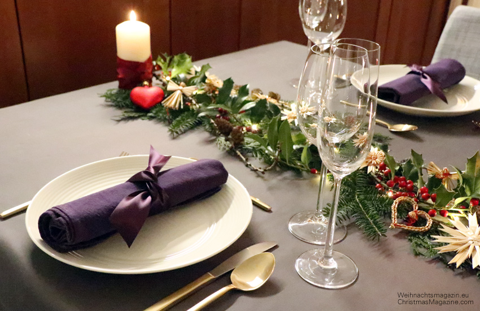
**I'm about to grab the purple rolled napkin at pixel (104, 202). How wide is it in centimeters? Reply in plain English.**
Around 5.4 centimeters across.

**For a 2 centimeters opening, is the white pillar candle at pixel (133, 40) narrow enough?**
no

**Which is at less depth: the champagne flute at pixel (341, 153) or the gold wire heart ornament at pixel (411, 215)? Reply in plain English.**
It looks like the champagne flute is nearer.

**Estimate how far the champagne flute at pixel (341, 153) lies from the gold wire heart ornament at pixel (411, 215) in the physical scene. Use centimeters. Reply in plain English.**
It comes to 16.5 centimeters.

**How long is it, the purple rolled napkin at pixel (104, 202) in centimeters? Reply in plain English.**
Somewhere around 21.0 centimeters.

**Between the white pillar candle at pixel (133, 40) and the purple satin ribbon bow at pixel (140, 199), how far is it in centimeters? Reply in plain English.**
Close to 49.2 centimeters.

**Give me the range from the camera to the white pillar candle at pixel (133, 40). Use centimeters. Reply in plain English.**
117.9 centimeters from the camera.

